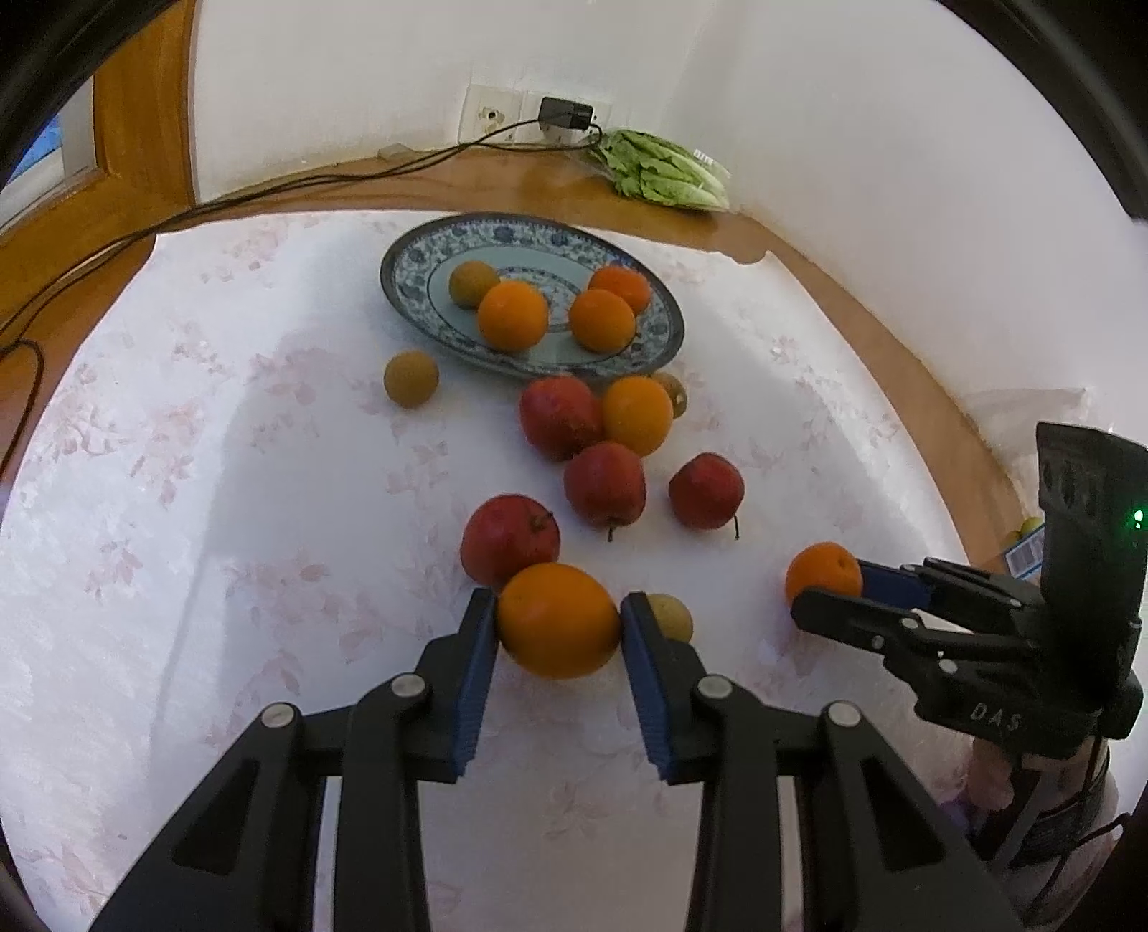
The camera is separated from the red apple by 127 mm.
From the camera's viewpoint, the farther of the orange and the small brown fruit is the small brown fruit.
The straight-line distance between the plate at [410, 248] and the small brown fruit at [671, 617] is 238 mm.
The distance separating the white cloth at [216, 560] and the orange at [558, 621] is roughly 121 mm.
